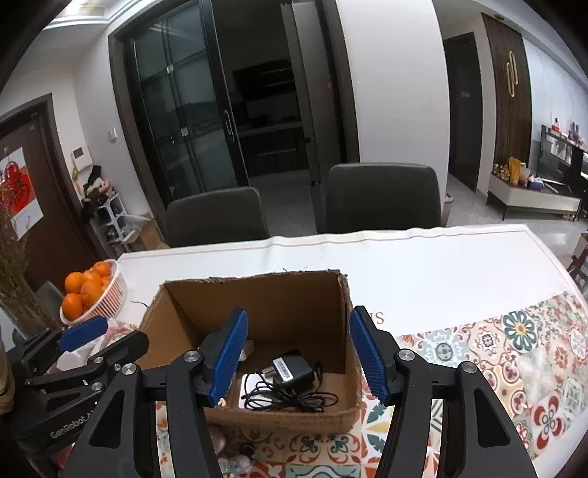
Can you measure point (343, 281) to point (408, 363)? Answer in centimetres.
16

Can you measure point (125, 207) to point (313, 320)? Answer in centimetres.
199

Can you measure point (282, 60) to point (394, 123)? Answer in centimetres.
237

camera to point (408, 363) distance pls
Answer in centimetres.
7

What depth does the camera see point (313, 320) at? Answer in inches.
11

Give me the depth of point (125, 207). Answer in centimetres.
151

